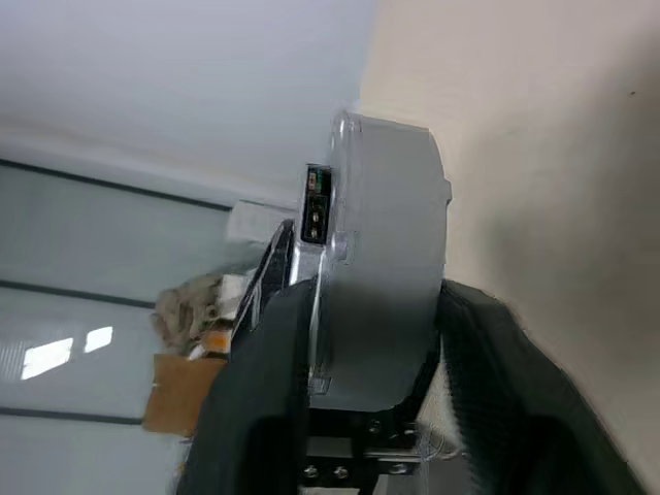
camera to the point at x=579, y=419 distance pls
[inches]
2.4 in

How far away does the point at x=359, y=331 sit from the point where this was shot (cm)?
8.8 cm

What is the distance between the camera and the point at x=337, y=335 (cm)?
8.8 cm

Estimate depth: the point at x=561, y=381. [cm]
6.5 cm

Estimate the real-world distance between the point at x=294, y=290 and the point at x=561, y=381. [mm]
51 mm

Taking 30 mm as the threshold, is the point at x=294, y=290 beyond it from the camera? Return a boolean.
true

